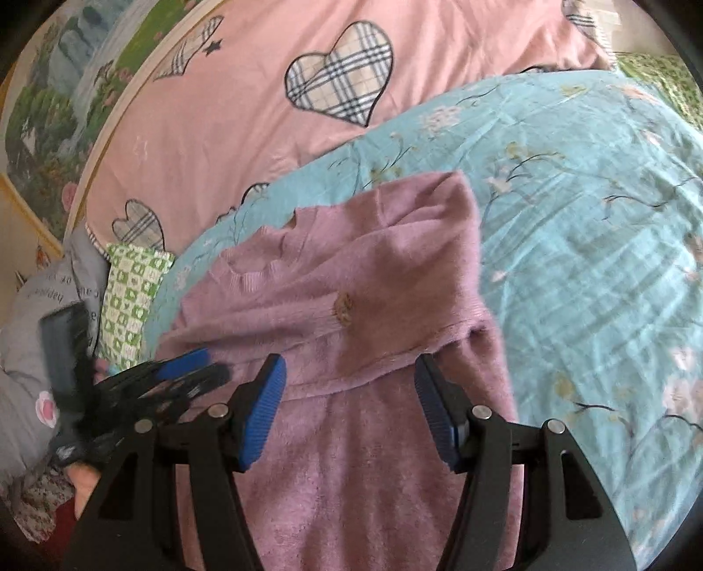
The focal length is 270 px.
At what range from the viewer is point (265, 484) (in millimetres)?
176

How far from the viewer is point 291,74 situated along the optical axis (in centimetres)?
33.0

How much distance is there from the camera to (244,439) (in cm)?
6.7

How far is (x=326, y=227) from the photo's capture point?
322 mm

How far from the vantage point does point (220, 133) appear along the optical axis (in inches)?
15.18

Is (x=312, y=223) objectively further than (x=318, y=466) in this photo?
Yes

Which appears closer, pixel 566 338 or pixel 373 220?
pixel 566 338

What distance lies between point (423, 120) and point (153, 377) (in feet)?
1.430

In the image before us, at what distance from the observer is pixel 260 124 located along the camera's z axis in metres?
0.388

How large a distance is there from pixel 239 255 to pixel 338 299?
22.5cm

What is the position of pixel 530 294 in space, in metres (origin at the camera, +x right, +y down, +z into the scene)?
(0.125, 0.004, 0.155)

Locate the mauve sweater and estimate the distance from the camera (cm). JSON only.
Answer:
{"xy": [365, 461], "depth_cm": 15.3}

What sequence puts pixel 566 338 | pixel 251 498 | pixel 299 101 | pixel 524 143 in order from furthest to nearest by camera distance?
pixel 299 101
pixel 524 143
pixel 251 498
pixel 566 338

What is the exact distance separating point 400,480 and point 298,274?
236mm

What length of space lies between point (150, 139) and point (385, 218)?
48.8 centimetres

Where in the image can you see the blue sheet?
(593, 246)

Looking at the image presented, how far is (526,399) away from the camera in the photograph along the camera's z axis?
0.391ft

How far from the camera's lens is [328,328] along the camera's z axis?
232 millimetres

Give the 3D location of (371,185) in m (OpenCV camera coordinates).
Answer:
(0.030, -0.135, 0.332)
